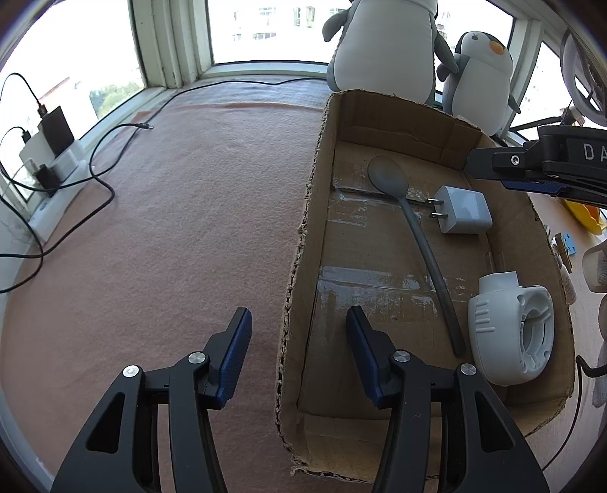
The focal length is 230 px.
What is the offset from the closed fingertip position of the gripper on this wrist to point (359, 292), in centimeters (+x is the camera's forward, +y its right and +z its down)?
(0.8, 3.7, -1.1)

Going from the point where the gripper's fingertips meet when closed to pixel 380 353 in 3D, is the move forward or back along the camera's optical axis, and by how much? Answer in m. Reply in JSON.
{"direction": "back", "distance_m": 0.051}

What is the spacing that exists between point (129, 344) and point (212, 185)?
0.15 metres

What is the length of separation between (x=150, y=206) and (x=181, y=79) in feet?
1.37

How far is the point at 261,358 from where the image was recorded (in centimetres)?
12.1

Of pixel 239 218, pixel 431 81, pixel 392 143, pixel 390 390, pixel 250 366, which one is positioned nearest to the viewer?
pixel 390 390

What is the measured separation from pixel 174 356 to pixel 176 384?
7.0cm

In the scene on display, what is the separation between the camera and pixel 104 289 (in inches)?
5.35

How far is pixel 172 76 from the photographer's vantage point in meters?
0.34

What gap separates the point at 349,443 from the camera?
0.284 feet

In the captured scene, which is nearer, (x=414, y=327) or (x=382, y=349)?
(x=382, y=349)

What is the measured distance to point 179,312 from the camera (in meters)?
0.13

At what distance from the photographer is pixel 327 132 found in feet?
0.46

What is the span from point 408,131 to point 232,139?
19.0 centimetres

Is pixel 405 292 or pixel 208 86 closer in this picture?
pixel 405 292

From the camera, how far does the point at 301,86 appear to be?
13.40 inches

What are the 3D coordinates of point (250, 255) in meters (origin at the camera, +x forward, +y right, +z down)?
(0.156, -0.033, 0.002)

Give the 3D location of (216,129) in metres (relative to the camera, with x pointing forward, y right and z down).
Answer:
(0.246, -0.103, -0.152)

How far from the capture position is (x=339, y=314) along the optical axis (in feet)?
0.43

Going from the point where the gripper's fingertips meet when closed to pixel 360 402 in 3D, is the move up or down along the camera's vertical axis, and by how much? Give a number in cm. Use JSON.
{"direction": "down", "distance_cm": 4.5}

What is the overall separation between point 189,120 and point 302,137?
175 millimetres

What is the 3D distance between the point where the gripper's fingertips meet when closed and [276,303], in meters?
0.02

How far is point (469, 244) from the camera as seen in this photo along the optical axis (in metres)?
0.16

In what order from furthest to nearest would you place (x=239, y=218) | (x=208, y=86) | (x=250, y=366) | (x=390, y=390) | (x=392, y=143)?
(x=208, y=86)
(x=392, y=143)
(x=239, y=218)
(x=250, y=366)
(x=390, y=390)

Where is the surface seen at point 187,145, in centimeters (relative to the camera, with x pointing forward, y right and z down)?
(22.9, -13.1, -12.5)

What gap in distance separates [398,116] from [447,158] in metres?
0.08

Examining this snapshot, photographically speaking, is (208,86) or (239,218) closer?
(239,218)
